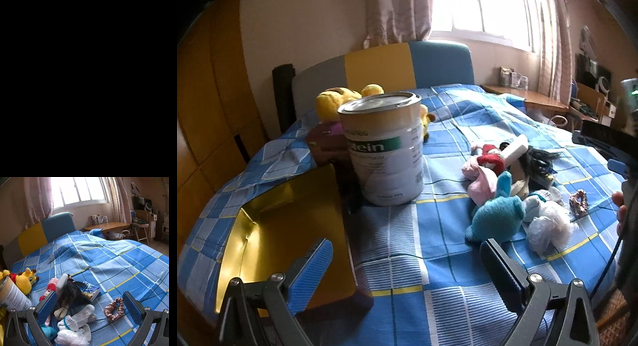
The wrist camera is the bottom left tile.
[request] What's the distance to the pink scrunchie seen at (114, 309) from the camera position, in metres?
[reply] 0.188 metres from the camera.
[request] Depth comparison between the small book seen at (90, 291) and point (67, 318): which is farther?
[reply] The small book seen at (90, 291) is farther.
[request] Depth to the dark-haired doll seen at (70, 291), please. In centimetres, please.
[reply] Approximately 21.1 centimetres.
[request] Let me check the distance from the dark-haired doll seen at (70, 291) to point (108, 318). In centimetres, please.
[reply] It comes to 12.7 centimetres.
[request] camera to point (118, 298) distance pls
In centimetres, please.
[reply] Close to 19.1 centimetres.
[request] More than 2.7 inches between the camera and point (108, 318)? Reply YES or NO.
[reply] YES
